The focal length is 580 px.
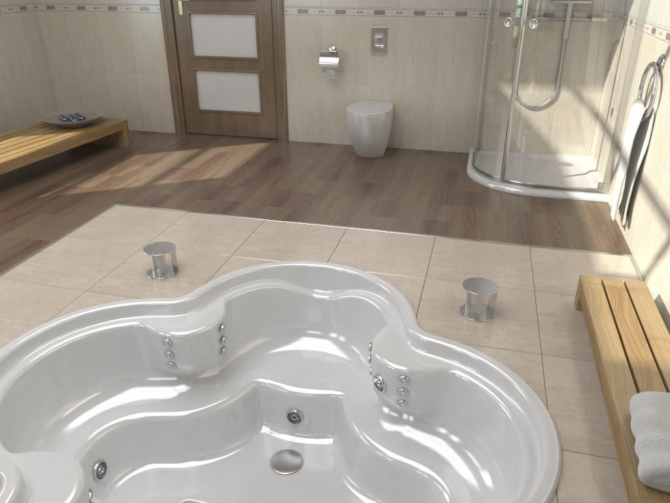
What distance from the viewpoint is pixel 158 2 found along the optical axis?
15.7 ft

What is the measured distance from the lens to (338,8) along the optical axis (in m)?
4.44

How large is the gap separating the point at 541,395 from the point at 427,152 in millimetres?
2979

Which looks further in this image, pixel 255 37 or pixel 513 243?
pixel 255 37

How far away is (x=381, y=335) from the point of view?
2432mm

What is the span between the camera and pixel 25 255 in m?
3.01

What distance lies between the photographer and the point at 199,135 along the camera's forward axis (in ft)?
16.9

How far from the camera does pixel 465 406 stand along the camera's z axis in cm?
223

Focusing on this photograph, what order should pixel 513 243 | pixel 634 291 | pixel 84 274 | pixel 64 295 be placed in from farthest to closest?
1. pixel 513 243
2. pixel 84 274
3. pixel 64 295
4. pixel 634 291

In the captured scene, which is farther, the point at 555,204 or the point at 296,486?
the point at 555,204

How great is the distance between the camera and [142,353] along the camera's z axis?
2.58 m

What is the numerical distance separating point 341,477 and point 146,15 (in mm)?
4089

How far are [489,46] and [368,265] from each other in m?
1.83

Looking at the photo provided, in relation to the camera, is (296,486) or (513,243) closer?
(296,486)

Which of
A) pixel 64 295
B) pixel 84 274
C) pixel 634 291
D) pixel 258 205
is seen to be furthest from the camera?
pixel 258 205

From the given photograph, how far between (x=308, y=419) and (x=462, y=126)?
283cm

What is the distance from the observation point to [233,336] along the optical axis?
2.80 meters

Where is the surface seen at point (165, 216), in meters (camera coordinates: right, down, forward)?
(-1.01, -0.21, 3.48)

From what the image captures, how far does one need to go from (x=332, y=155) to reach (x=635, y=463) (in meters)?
3.44

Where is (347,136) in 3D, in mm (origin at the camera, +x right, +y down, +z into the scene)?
(107, -961, 4858)

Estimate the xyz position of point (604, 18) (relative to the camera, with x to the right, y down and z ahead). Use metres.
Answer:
(1.52, -1.32, 3.28)

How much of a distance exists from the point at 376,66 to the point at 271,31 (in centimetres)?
90

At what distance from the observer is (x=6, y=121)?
4.88m
